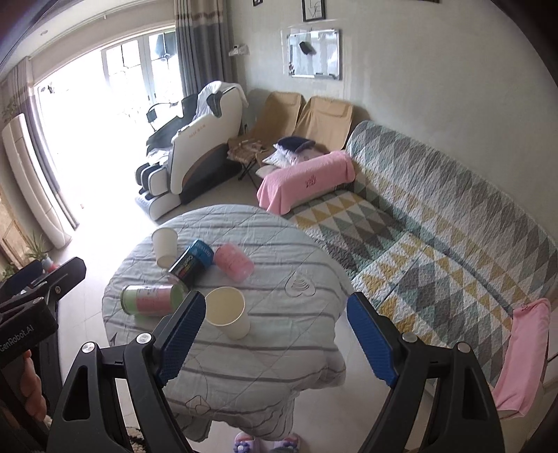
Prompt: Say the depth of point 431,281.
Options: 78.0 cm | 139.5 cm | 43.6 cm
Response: 78.0 cm

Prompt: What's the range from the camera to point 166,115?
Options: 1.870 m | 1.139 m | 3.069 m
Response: 1.870 m

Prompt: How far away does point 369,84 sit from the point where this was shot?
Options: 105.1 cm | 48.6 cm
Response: 105.1 cm

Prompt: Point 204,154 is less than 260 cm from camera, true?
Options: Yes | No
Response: Yes

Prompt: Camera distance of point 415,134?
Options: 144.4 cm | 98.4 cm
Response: 98.4 cm

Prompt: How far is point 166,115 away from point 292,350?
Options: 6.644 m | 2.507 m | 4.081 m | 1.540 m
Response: 2.507 m

